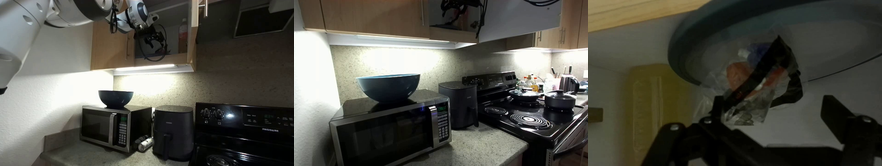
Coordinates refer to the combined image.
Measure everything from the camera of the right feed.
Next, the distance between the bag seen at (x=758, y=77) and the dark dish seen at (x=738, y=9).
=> About 2.8 inches, straight-line.
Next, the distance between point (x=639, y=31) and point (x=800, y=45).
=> About 6.4 inches, straight-line.
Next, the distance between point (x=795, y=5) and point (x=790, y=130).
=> About 11.8 inches, straight-line.
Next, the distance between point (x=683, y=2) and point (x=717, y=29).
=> About 1.5 inches, straight-line.
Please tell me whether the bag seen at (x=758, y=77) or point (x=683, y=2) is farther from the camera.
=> The bag seen at (x=758, y=77).
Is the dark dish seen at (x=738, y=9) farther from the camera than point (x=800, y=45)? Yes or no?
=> no
